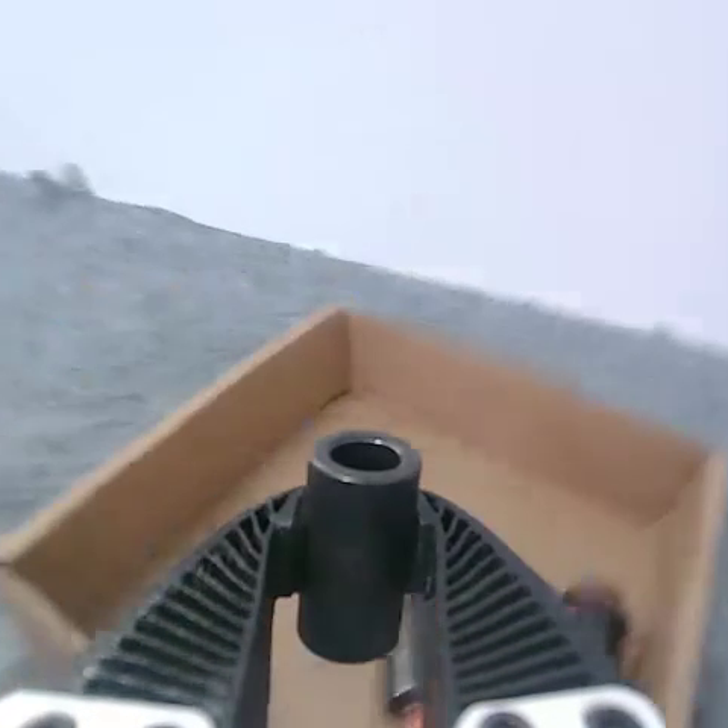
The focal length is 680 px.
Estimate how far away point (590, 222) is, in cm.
35.7
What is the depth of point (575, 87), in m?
0.32
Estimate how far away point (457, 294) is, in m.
0.39
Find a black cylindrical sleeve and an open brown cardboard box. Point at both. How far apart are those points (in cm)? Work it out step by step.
Black cylindrical sleeve: pixel (361, 539), depth ≈ 10.6 cm
Open brown cardboard box: pixel (173, 476), depth ≈ 21.1 cm
Offset across the image ≈ 6.5 cm
Depth offset = 21.1 − 10.6 = 10.5 cm
Distance = √(offset across the image² + depth offset²) = √(6.5² + 10.5²) = 12.3 cm
